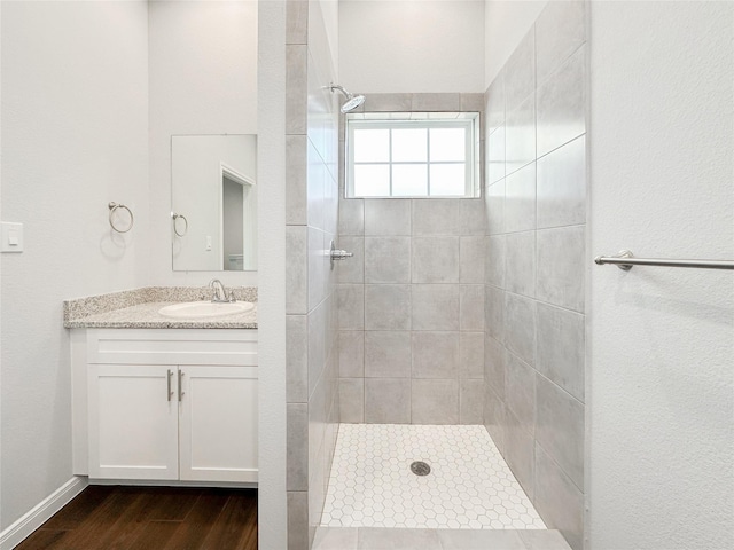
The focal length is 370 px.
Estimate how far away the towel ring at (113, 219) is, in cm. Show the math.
Endpoints: (120, 203), (120, 234)
Physical size ≈ 17.6 cm
Apparent size = 234 − 203 = 31 px
Distance from the camera = focal length × physical size ÷ apparent size = 370 × 17.6 ÷ 31 = 210.1 cm
